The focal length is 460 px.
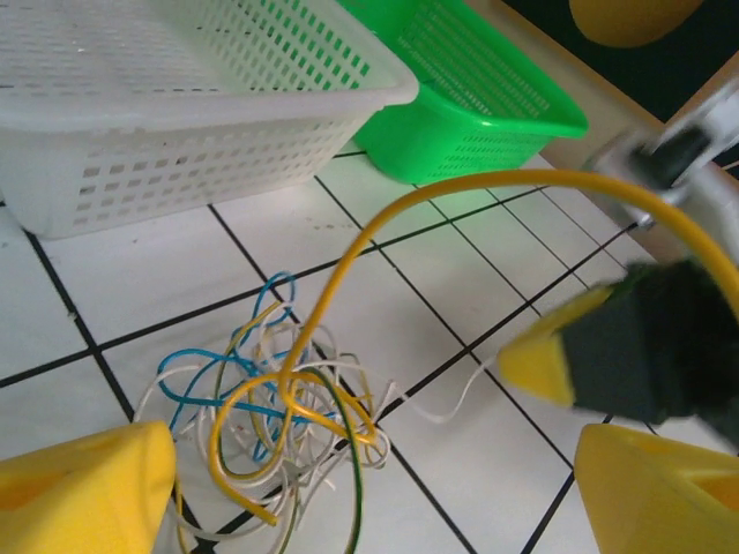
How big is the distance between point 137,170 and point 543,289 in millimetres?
336

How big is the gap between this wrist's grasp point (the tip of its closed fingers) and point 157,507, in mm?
43

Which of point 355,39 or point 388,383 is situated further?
point 355,39

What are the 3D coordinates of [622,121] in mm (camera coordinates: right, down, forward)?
(348, -215, 615)

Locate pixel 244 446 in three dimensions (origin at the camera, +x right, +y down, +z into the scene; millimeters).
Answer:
(-57, 77, 210)

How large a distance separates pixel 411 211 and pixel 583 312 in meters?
0.214

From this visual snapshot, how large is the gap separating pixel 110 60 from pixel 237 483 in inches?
12.84

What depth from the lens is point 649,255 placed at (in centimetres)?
57.2

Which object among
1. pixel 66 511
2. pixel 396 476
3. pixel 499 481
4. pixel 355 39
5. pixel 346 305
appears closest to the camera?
pixel 66 511

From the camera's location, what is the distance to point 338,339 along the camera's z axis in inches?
10.77

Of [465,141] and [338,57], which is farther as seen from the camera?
[465,141]

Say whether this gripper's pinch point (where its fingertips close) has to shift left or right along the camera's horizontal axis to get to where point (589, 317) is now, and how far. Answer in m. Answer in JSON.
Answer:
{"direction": "right", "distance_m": 0.093}

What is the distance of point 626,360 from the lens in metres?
0.189

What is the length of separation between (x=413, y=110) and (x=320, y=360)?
206mm

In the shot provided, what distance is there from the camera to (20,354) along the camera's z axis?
0.194 meters

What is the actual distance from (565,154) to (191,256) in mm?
591

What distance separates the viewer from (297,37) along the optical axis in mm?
346

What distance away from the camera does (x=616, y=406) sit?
192 mm

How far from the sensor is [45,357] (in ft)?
0.648

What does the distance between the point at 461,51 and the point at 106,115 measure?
0.514 meters

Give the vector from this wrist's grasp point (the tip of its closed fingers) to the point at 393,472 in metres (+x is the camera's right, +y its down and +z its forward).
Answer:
(0.012, 0.065, 0.140)

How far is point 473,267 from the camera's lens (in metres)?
0.384

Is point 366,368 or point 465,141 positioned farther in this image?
point 465,141

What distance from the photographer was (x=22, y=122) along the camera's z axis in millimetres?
141

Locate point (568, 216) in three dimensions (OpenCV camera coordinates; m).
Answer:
(0.238, -0.075, 0.539)

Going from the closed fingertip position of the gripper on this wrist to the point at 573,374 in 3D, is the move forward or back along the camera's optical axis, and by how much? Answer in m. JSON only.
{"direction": "forward", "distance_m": 0.104}

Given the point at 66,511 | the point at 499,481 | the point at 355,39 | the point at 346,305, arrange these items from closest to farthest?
the point at 66,511 → the point at 499,481 → the point at 346,305 → the point at 355,39
